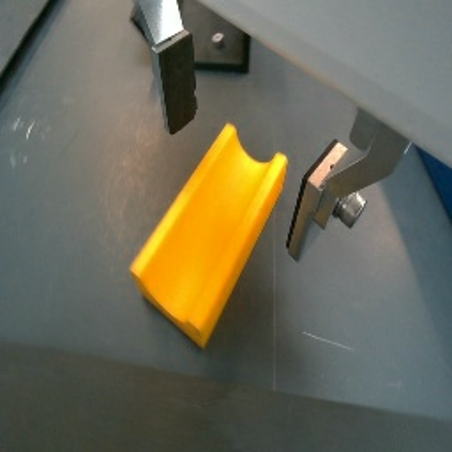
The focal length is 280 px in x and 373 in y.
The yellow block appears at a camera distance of 16.3 centimeters.
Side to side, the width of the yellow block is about 5.0 centimeters.
